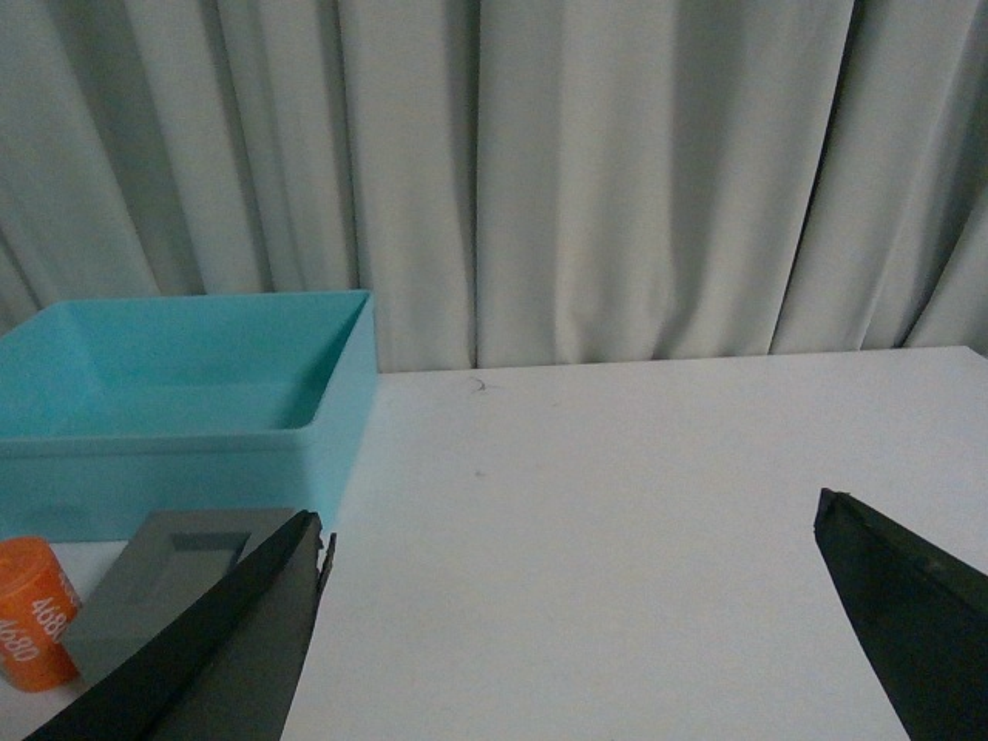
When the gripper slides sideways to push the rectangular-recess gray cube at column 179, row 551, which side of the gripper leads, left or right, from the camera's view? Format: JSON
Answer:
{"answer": "left"}
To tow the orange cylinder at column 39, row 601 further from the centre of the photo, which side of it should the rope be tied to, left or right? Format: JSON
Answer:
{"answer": "left"}
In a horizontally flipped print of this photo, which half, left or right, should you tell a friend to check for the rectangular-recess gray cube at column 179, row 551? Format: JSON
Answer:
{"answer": "right"}
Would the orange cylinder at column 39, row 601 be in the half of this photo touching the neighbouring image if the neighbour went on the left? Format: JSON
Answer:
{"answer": "yes"}
